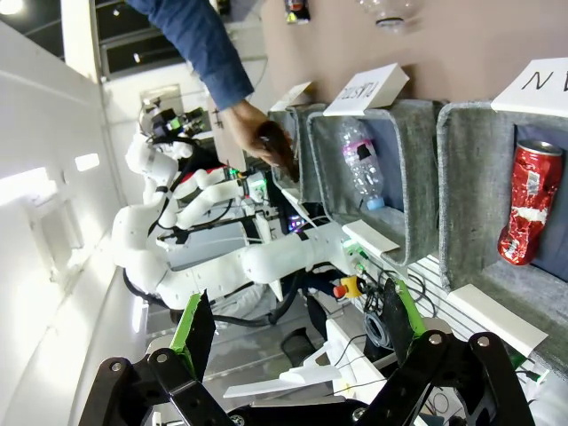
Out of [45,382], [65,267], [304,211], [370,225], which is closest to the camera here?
[370,225]

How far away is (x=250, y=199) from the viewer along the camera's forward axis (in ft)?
7.109

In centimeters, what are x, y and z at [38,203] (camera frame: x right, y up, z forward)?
(-214.6, 13.4, 225.1)

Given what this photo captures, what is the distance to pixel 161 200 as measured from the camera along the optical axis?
3.464ft

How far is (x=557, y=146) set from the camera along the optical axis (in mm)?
237

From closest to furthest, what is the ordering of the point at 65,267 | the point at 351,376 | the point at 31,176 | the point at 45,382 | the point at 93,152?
the point at 351,376 < the point at 45,382 < the point at 31,176 < the point at 65,267 < the point at 93,152

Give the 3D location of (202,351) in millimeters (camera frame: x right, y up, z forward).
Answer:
(-34, -55, 124)

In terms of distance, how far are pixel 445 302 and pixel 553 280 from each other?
45.2 cm

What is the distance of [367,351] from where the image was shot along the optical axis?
106.0 cm

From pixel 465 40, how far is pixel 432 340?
0.379m

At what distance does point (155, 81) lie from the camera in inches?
196.59

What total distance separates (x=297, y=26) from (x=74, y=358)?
2692mm

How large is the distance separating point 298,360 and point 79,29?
19.136ft

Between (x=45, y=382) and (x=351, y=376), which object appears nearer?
(x=351, y=376)

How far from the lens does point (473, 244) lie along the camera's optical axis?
0.356 metres

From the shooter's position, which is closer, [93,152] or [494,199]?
[494,199]

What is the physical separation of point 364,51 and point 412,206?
311 mm

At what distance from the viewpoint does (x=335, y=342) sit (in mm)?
1177

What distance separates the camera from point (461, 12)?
0.975ft

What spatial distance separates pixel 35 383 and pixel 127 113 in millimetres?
4730

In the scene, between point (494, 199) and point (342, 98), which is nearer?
point (494, 199)

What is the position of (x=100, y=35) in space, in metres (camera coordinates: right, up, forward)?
(-3.185, 3.192, 4.328)

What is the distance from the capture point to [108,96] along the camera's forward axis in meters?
4.796
